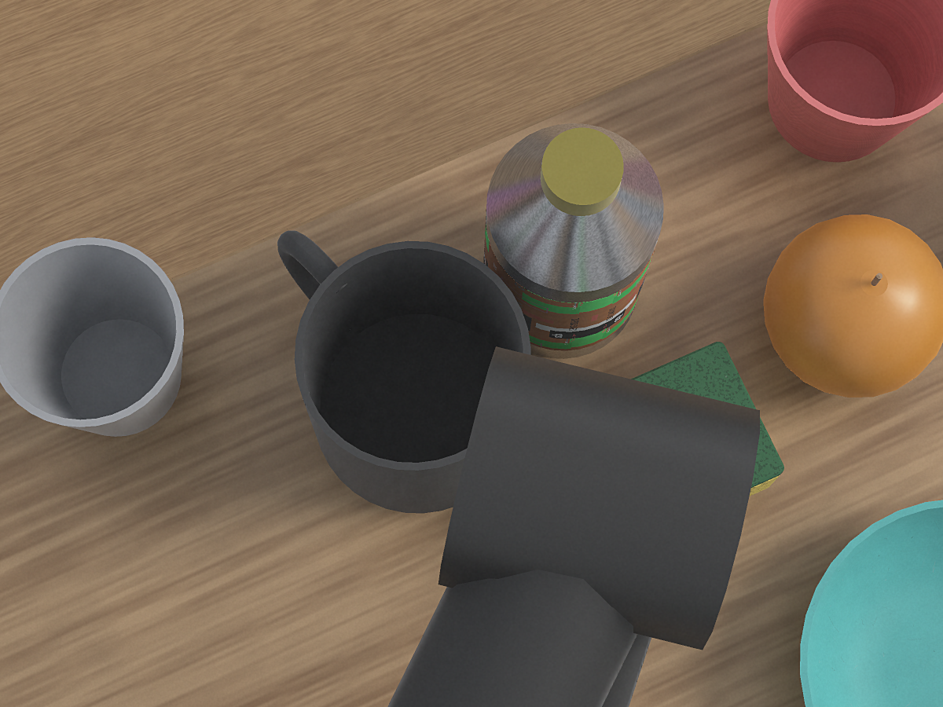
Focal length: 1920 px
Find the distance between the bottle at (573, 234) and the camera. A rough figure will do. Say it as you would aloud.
seventy-two centimetres
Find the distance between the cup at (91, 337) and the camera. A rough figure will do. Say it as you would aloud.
eighty-four centimetres
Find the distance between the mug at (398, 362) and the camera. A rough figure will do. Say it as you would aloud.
eighty-four centimetres
